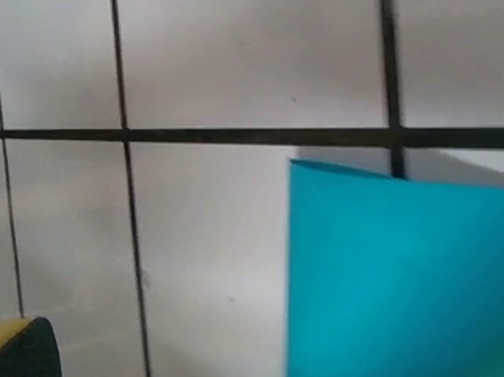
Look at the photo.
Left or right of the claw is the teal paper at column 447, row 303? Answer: I'd say right.
